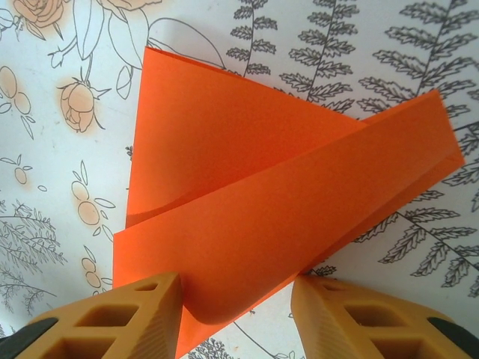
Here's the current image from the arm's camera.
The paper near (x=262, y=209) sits 3 cm from the gripper's fingertips.
